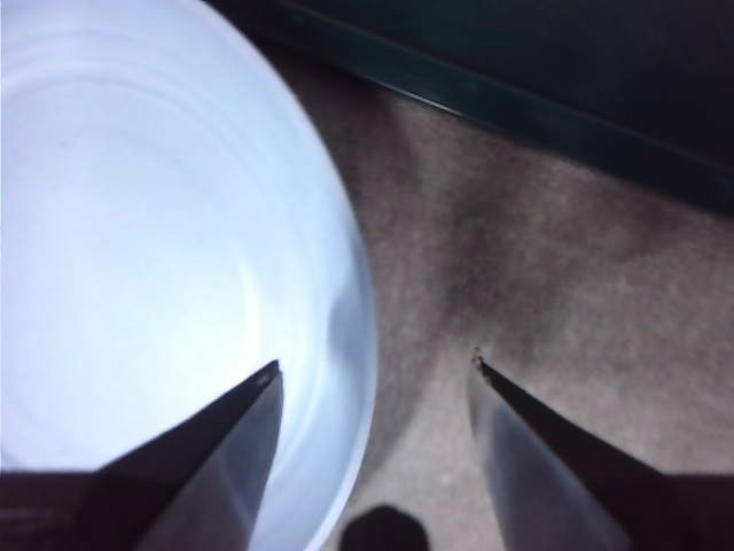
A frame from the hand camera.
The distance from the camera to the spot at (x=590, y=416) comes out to 13.6 centimetres.
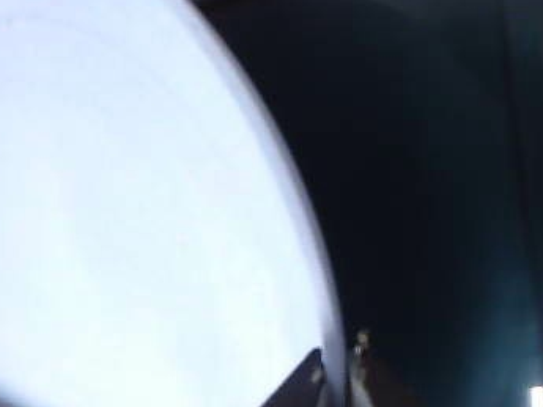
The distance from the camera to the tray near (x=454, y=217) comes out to 16.3 centimetres.
